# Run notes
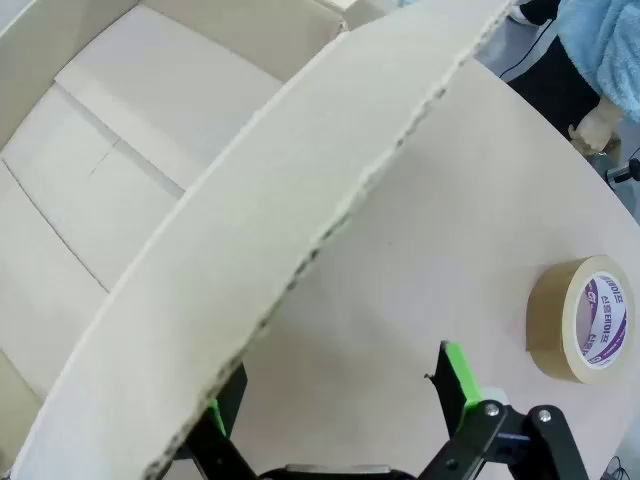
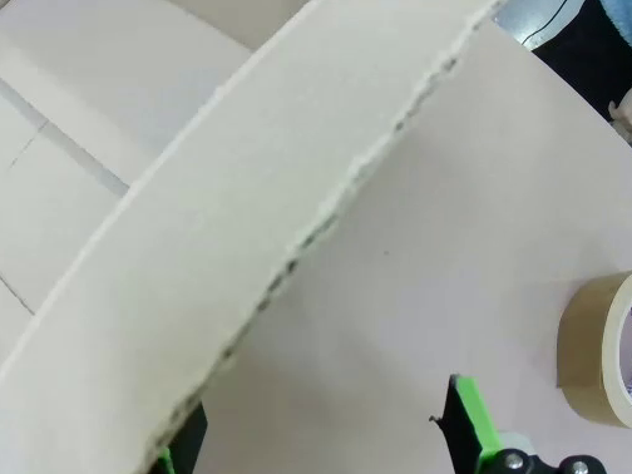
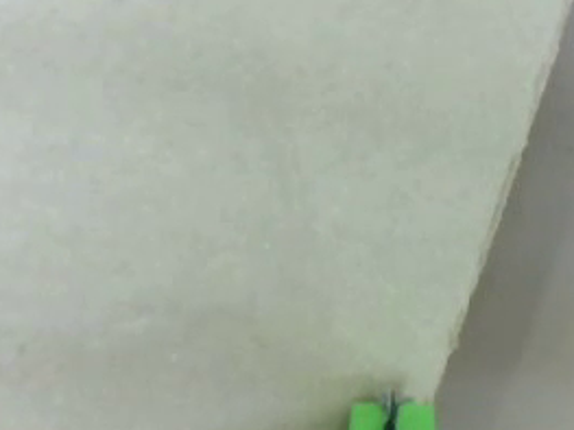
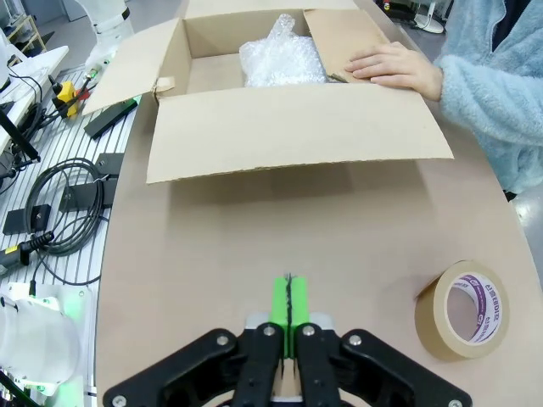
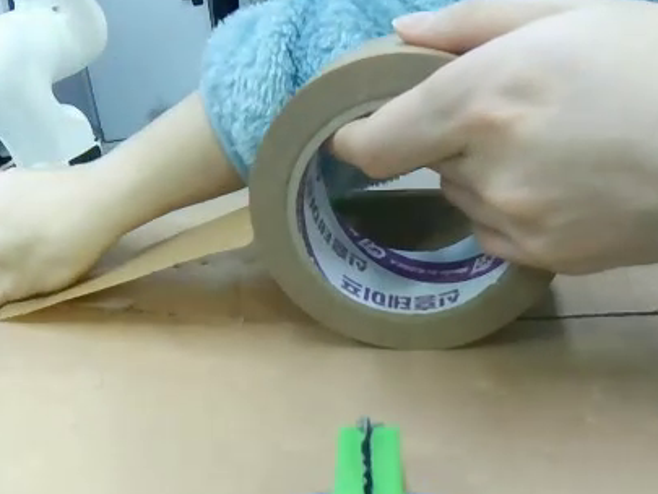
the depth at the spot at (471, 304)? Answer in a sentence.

The depth at the spot at (471, 304) is 0.202 metres.

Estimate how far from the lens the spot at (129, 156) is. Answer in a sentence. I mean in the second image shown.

From the lens, the spot at (129, 156) is about 0.256 metres away.

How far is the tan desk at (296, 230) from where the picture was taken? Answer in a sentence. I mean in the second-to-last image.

The tan desk at (296, 230) appears at a camera distance of 0.366 metres.

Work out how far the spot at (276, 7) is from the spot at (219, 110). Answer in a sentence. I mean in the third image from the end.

distance from the spot at (276, 7) to the spot at (219, 110) is roughly 0.017 metres

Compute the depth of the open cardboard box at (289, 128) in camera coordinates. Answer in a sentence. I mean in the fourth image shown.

The picture puts the open cardboard box at (289, 128) at a depth of 0.312 metres.

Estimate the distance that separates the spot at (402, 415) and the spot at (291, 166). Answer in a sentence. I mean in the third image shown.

The distance of the spot at (402, 415) from the spot at (291, 166) is about 0.047 metres.

